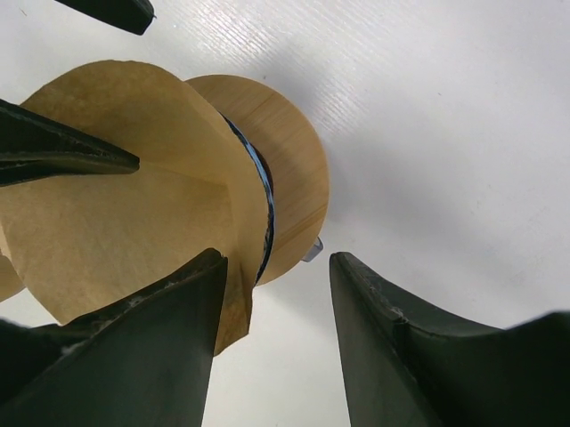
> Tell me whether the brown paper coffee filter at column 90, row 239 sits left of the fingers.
yes
